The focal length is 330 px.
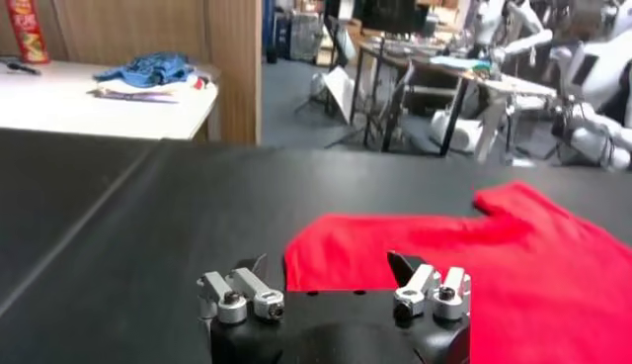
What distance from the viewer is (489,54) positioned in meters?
2.436

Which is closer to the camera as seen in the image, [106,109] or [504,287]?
[504,287]

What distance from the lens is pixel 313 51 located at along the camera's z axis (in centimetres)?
604.5

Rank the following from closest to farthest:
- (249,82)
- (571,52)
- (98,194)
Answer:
(98,194), (249,82), (571,52)

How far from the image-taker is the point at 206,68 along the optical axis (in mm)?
1058

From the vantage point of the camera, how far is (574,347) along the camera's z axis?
301 millimetres

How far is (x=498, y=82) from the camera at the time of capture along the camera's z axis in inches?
64.41

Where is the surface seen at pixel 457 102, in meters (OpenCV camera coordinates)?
(1.039, -0.591, 2.381)

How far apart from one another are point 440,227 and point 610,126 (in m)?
1.626

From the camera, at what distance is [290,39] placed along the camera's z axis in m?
6.129

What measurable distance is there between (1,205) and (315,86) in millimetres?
3832

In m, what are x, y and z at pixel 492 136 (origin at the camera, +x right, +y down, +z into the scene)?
(0.968, -0.257, 1.779)

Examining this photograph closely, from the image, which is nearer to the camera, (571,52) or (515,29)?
(571,52)

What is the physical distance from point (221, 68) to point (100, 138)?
0.711 m

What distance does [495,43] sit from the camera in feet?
8.516

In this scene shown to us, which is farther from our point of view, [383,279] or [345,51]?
[345,51]

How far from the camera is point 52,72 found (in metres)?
0.949

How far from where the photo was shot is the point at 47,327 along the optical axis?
270 mm

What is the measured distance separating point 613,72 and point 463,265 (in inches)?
73.92

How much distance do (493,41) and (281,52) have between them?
4604 millimetres

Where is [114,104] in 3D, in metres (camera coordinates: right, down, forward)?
(-0.488, -0.188, 0.774)

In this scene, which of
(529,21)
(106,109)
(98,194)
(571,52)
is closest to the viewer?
(98,194)

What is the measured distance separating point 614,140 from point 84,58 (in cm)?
233.3
